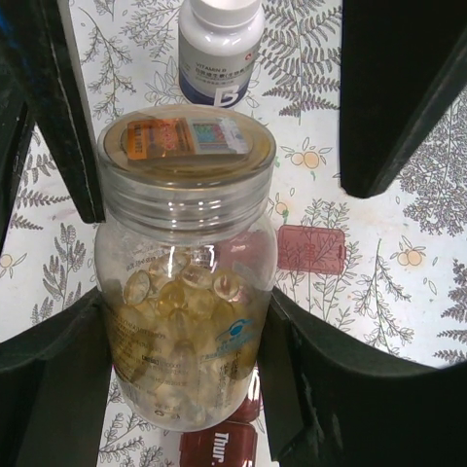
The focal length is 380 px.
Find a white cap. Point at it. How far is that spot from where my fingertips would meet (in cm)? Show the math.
Where the fingertips would meet: pixel (186, 287), depth ≈ 14.9 cm
White cap: pixel (225, 15), depth ≈ 19.5 cm
Ahead = object depth - fingertip depth = 19.5 - 14.9 = 4.6 cm
Right of the fingertips ≈ 1.9 cm
Down from the fingertips ≈ -13.3 cm
Distance = sqrt(ahead^2 + right^2 + down^2) = sqrt(4.6^2 + 1.9^2 + (-13.3)^2) = 14.2 cm
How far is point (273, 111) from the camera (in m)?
0.28
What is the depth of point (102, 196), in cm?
8.5
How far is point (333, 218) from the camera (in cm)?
25.7
